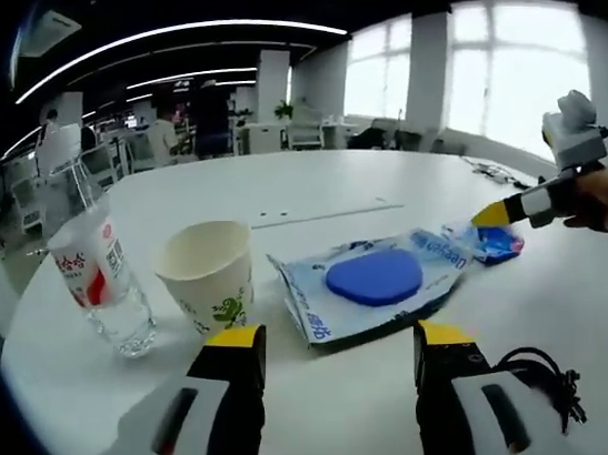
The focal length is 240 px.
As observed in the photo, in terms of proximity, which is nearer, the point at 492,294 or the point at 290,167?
the point at 492,294

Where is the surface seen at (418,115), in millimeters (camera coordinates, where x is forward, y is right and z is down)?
(2543, 1443, -1463)

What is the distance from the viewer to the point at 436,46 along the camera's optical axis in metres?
1.893

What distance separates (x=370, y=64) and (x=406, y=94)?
1.074m

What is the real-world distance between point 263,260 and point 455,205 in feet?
1.361

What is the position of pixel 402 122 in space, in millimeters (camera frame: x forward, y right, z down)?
(2843, 1343, -1477)

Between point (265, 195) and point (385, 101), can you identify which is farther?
point (385, 101)

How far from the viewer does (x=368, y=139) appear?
95.05 inches

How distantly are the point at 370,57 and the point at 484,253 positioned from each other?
13.843ft

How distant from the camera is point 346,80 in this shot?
3.872 meters

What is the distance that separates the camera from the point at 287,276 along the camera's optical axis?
211 millimetres

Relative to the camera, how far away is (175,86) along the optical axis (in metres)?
2.354

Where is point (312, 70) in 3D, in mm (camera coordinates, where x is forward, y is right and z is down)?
(4945, 107, -3920)

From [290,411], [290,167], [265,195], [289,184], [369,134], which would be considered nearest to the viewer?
[290,411]

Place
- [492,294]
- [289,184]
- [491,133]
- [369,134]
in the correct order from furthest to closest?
[369,134], [491,133], [289,184], [492,294]

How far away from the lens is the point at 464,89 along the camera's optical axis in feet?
6.035

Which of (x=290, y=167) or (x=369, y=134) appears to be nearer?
(x=290, y=167)

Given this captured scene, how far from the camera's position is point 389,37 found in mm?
2615

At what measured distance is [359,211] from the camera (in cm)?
39.5

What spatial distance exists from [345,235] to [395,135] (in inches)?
105.21

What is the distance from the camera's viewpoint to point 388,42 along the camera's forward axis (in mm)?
2674

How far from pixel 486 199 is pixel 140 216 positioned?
0.812 m

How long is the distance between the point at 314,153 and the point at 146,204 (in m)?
0.628
